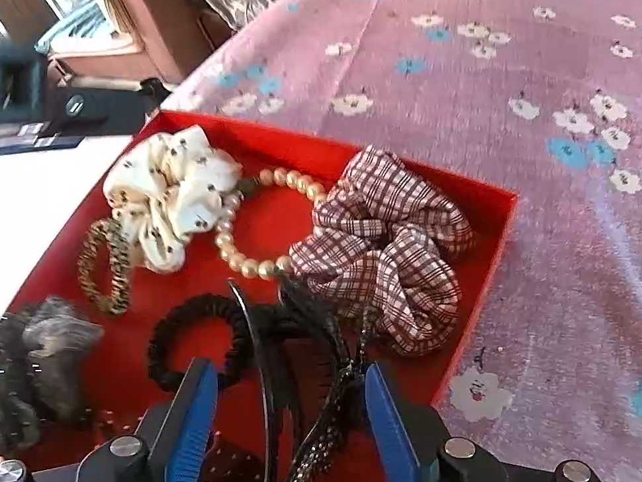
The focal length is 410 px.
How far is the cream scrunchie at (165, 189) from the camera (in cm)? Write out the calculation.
Physical span ~ 7.4 cm
Edge pixels: (127, 240), (208, 142)
Apparent span = sqrt((208 - 127)**2 + (240 - 142)**2) = 127 px
Distance from the camera = focal length * physical span / apparent span = 410 * 7.4 / 127 = 23.9 cm
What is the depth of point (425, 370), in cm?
15.8
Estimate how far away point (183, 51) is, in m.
1.61
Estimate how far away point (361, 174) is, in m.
0.18
